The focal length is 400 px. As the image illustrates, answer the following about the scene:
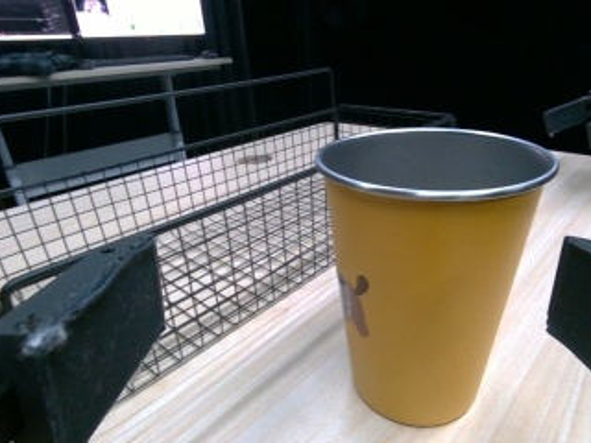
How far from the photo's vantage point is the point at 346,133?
669 mm

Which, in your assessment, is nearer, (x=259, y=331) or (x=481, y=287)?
(x=481, y=287)

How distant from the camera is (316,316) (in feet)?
0.797

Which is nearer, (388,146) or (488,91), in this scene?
(388,146)

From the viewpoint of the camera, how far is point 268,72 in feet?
5.460

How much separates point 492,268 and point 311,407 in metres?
0.107

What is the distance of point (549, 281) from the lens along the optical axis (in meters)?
0.253

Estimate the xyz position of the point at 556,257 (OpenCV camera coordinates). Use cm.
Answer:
(19.0, 2.6, 27.8)

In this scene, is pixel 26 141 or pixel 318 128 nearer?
pixel 318 128

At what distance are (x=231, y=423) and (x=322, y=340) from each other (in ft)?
0.216

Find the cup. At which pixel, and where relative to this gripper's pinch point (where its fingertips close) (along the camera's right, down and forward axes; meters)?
(431,277), offset (0.027, 0.011, 0.013)

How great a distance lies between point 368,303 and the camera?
146mm

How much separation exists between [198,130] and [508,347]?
2534mm

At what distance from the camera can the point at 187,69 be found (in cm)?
173.9

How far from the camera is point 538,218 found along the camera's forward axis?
1.102 feet

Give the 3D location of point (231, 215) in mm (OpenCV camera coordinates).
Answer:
(-60, -6, 391)

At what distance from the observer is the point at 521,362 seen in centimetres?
19.4

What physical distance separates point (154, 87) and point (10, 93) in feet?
2.064
